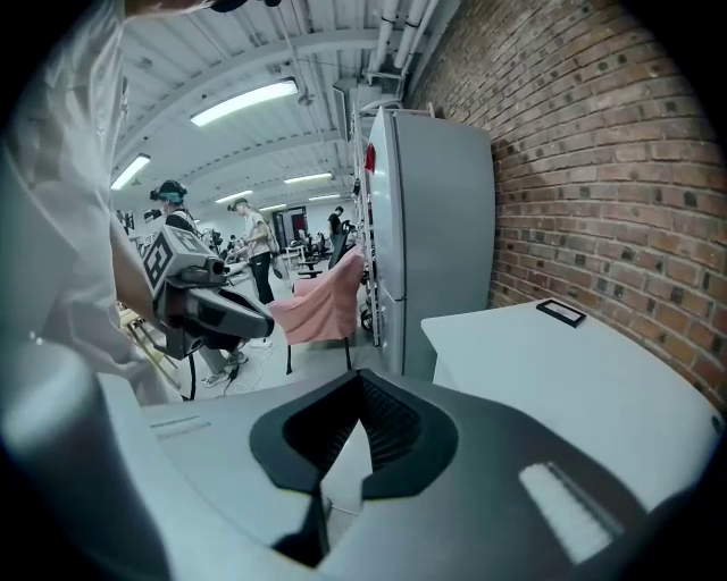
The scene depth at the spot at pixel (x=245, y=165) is 9.0 feet.
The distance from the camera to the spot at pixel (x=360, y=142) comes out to 3.5 feet.
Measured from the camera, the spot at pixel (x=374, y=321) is 4.7 feet away.
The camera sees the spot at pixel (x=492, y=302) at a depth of 2.8 feet.
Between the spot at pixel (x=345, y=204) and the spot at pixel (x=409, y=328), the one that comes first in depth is the spot at pixel (x=409, y=328).
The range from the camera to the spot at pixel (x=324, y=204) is 12.3 feet.
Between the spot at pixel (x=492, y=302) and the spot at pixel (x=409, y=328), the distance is 1.8 feet.
